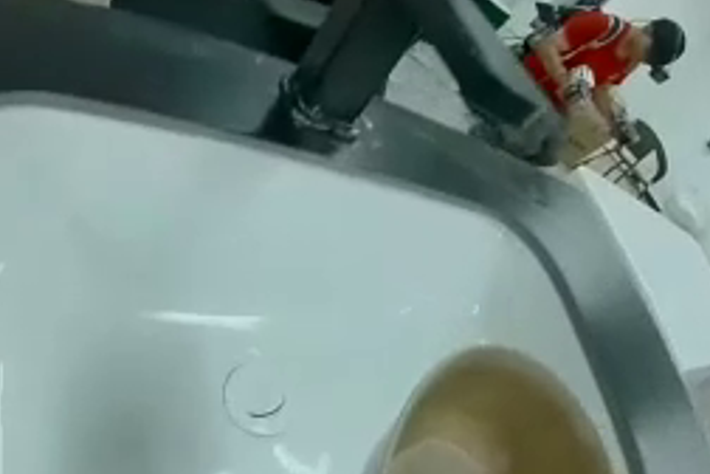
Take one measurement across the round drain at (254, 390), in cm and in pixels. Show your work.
Physical size: about 5.4 cm
Endpoints: (254, 359), (254, 433)
Apparent size = 433 - 359 = 74 px
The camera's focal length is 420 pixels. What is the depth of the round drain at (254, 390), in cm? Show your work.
Depth = focal length * physical size / apparent size = 420 * 5.4 / 74 = 30.6 cm
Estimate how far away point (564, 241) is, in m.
0.404
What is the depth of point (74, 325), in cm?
23.9
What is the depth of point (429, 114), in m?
2.219
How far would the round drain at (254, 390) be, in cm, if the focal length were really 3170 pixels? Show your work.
Depth = focal length * physical size / apparent size = 3170 * 5.4 / 74 = 231.3 cm
